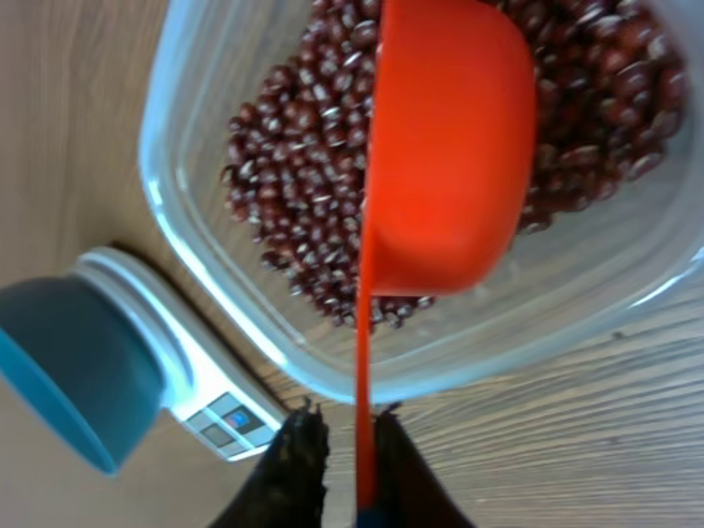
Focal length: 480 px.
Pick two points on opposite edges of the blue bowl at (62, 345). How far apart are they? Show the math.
Actual span ~ 13.9 cm
Opposite edges: (8, 288), (145, 433)
Span in pixels = sqrt((145 - 8)**2 + (433 - 288)**2) = 199 px
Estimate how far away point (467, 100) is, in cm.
9.2
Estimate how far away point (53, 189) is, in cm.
40.6
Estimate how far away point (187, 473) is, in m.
0.642
